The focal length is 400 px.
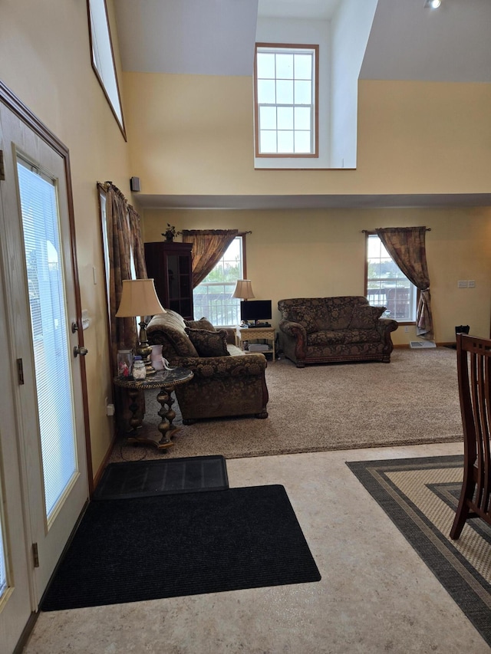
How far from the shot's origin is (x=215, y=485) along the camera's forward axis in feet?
8.52

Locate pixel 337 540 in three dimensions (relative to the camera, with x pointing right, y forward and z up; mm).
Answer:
(466, 2033, -1084)

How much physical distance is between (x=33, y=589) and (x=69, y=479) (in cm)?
57

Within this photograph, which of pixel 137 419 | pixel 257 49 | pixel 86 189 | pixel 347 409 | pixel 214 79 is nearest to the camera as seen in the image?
pixel 86 189

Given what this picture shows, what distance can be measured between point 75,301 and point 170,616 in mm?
1619

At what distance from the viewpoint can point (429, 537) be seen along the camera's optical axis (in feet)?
6.68

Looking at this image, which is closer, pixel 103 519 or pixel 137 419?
pixel 103 519

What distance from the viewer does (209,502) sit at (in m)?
2.41

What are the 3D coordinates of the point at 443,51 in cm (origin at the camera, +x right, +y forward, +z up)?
(245, 497, 342)

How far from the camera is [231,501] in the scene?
2.41 meters

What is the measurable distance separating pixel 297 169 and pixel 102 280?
3.16 metres

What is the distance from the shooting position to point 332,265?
22.4 feet

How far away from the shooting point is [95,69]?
3.13 m

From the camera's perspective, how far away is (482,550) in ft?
6.33

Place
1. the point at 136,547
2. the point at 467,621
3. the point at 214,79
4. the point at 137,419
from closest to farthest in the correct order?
the point at 467,621 → the point at 136,547 → the point at 137,419 → the point at 214,79

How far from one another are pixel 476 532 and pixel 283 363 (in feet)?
13.8

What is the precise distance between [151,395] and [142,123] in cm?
328

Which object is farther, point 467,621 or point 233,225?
point 233,225

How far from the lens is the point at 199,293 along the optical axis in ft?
22.0

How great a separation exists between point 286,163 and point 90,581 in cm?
623

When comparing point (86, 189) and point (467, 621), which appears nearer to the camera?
point (467, 621)

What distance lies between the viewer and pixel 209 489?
2.55 meters

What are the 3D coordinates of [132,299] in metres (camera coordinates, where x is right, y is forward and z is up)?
(-0.86, 3.03, 0.21)
